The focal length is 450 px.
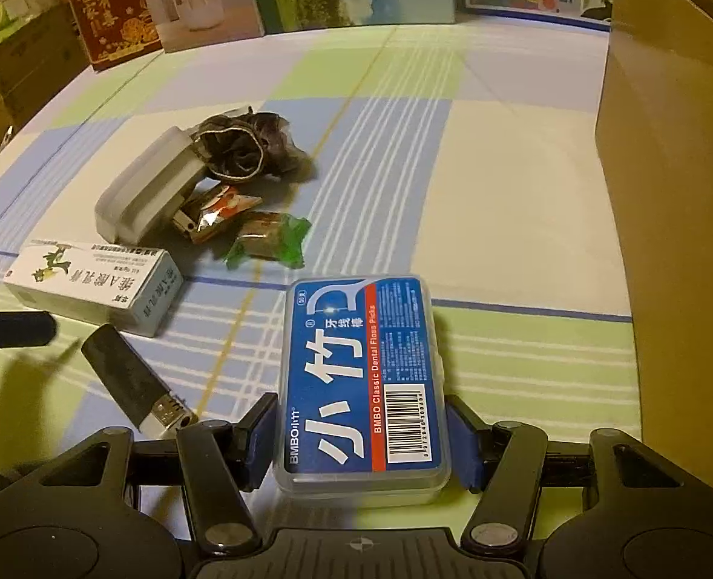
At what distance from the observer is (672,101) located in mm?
123

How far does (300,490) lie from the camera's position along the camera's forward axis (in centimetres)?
11.5

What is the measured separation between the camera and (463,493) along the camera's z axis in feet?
0.433

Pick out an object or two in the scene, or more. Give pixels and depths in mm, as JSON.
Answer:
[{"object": "blue floss-pick box", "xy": [365, 383], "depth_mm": 129}, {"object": "white plastic case", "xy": [151, 189], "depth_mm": 204}, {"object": "dark crumpled bag", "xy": [253, 144], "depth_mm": 231}]

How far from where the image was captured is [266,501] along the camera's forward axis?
0.147 meters

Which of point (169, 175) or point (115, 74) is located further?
point (115, 74)

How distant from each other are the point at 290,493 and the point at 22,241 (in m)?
0.311

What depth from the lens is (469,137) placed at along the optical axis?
26.7 centimetres

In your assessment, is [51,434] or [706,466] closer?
[706,466]

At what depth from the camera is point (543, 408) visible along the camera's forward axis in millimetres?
161

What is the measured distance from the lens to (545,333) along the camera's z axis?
18.0 cm

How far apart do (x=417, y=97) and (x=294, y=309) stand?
0.223 m

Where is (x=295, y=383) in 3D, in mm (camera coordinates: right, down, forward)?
(-18, 28, 130)

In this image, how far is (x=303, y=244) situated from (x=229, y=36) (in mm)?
350

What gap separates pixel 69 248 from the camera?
0.228 m

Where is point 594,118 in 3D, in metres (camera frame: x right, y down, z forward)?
(0.165, -0.119, 0.269)

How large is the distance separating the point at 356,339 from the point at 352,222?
108 mm

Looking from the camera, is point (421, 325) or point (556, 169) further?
point (556, 169)
